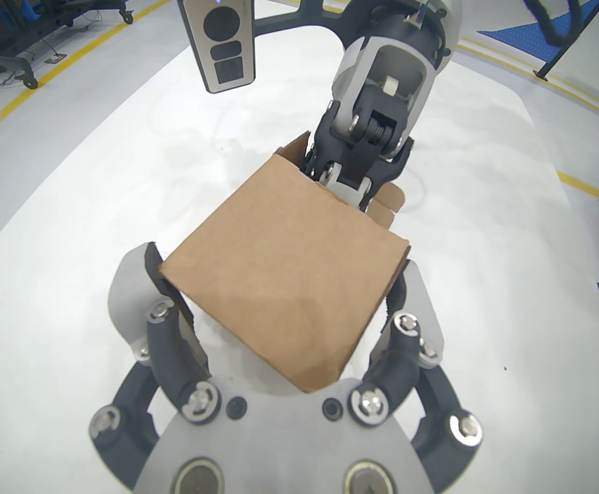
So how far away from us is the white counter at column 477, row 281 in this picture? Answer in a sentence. The distance between the lens and the white counter is 199 mm.
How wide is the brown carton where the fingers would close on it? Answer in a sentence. For the brown carton, the width is 84 mm.
